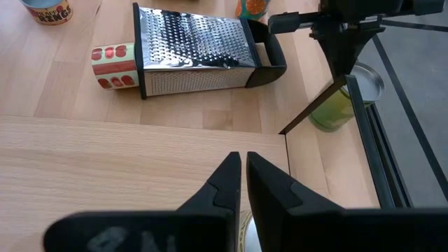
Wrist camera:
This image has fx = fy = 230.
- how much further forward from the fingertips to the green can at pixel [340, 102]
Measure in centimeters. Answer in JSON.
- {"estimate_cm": 19.9}
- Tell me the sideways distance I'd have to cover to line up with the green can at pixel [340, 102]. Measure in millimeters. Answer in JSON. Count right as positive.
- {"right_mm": 146}
